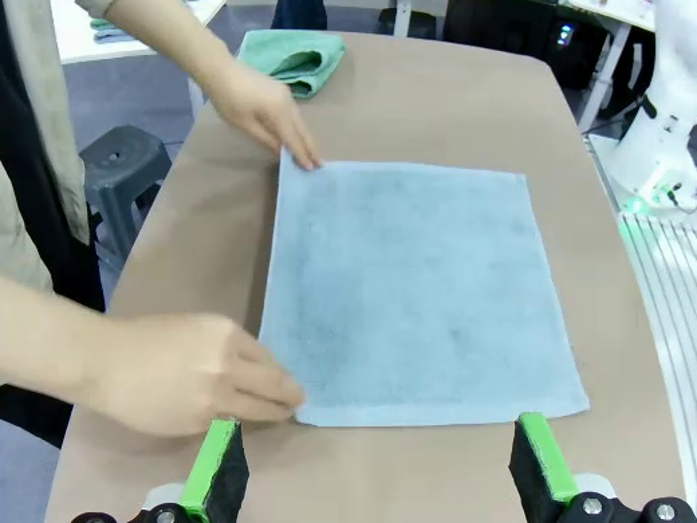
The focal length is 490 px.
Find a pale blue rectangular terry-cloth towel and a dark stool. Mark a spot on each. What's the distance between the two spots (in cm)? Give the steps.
Pale blue rectangular terry-cloth towel: pixel (413, 310), depth ≈ 48.3 cm
Dark stool: pixel (128, 160), depth ≈ 127.1 cm
Difference in the image plane ≈ 88.5 cm
Depth difference = 127.1 − 48.3 = 78.8 cm
Distance = √(difference in the image plane² + depth difference²) = √(88.5² + 78.8²) = 118.5 cm
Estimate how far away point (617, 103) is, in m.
2.407
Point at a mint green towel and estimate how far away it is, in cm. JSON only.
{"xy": [299, 58], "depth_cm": 69.9}
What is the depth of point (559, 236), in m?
0.569
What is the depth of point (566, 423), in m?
0.424
